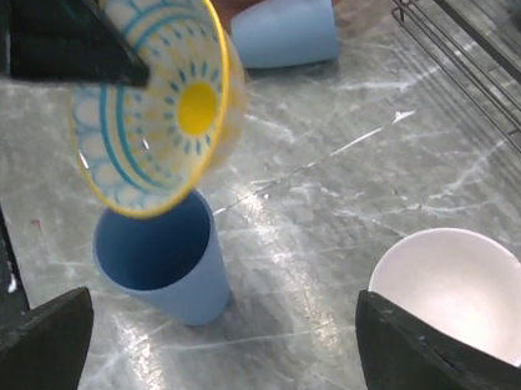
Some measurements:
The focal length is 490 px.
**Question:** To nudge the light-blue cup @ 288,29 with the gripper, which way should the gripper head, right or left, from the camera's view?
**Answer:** right

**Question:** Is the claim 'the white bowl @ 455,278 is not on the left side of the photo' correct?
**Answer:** yes

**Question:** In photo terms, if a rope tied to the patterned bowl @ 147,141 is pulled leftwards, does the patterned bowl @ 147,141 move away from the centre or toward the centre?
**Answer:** away from the centre

